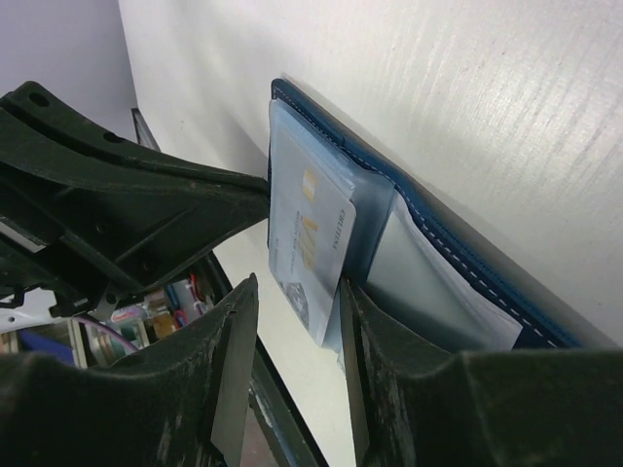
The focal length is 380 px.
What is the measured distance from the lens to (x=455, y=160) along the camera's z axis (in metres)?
0.098

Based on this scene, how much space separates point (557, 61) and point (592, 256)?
0.038 metres

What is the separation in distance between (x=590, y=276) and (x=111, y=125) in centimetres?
69.9

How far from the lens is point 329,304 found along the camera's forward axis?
0.500 ft

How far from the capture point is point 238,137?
0.765ft

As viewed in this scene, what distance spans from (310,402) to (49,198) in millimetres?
193

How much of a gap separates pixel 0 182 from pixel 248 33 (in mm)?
125

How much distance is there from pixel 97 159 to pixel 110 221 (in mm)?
30

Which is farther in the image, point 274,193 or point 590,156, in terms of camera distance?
point 274,193

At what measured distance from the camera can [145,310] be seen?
0.967 meters

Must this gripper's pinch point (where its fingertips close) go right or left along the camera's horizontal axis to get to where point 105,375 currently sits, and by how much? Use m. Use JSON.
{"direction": "left", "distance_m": 0.017}

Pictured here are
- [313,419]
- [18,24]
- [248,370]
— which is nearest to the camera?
[248,370]

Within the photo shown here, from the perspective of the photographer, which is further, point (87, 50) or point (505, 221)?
point (87, 50)

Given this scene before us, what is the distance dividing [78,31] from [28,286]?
0.464 metres

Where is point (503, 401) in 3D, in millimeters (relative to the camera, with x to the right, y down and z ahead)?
(16, 14, 31)

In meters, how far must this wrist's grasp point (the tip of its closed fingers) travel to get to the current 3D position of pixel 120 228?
0.099

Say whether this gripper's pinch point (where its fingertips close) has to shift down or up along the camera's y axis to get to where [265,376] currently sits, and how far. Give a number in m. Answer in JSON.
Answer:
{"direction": "down", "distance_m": 0.109}

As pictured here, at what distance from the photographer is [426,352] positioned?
0.250 feet

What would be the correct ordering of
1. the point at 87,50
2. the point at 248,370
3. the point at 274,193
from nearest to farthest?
the point at 248,370
the point at 274,193
the point at 87,50

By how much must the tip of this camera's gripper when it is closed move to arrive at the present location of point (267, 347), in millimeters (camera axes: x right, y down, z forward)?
(-32, 71, 161)

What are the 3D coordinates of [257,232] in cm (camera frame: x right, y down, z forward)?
(-3.7, -0.2, 24.9)

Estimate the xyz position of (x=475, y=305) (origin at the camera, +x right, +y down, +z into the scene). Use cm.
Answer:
(4.1, 1.8, 9.6)

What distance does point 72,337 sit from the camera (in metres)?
2.116

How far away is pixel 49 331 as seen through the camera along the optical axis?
84.43 inches

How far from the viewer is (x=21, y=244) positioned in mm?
165

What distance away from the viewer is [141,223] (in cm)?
18.5
